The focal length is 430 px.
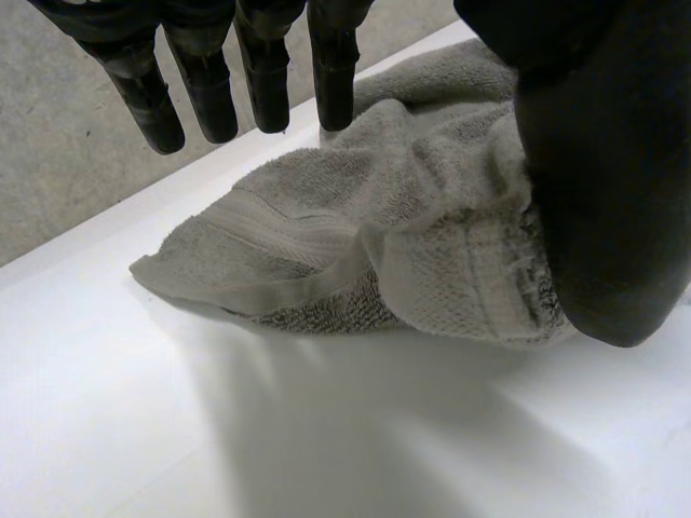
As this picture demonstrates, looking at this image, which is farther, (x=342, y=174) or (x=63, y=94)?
(x=63, y=94)

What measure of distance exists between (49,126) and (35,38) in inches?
4.11

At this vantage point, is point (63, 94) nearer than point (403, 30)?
Yes

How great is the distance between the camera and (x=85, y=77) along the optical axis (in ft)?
1.83

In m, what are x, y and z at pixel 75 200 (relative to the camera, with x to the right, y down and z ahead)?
(-0.385, -0.089, 0.597)

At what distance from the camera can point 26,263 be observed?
54.3 centimetres

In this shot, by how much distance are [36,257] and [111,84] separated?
9.99 inches

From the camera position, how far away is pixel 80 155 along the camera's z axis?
58.3 cm

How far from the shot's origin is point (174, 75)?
2.009 feet

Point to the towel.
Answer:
(356, 248)

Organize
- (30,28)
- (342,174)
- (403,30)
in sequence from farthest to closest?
1. (403,30)
2. (30,28)
3. (342,174)

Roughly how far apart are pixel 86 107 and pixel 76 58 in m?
0.06

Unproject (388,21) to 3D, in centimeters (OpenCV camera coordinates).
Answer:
(7.5, -43.9, 76.3)

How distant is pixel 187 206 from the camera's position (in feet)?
1.65

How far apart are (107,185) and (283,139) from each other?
0.877 feet

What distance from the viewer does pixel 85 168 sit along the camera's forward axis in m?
0.59

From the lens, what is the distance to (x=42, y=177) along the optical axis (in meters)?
0.57

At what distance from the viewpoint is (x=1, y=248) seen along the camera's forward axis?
0.57 m
